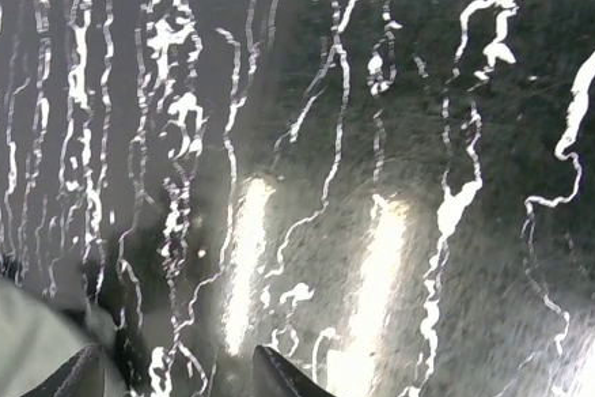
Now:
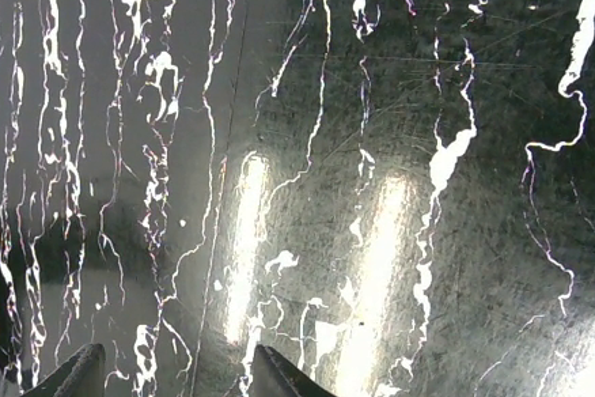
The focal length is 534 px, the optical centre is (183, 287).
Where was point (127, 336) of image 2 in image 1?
[142, 358]
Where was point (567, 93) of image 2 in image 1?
[563, 154]
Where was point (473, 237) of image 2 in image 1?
[478, 279]
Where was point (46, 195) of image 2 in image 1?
[67, 220]
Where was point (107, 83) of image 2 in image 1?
[132, 119]
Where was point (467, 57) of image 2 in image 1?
[474, 118]
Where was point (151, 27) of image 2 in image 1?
[177, 70]
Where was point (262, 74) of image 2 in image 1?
[283, 120]
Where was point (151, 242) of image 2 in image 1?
[169, 270]
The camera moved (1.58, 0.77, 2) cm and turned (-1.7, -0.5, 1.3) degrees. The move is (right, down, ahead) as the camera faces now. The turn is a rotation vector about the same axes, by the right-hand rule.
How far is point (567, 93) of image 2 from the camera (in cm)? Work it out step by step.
In image 1: (563, 154)
Lens distortion: too large to triangulate
Depth by eye ≈ 19.9 cm
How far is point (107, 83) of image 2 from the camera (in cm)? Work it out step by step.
In image 1: (132, 119)
Lens distortion: small
Corrected for the turn = (132, 119) rotated by (1.7, 0.5, -1.3) degrees = (132, 103)
Parallax in x = 132 - 107 = 25 px
Pixels from centre = 132 - 183 = -51 px
Depth = (focal length × move right - pixels from centre × move ahead) / parallax = (534 × 1.58 - (-51) × 2) / 25 = (843.72 - (-102)) / 25 = 945.72 / 25 = 37.8 cm
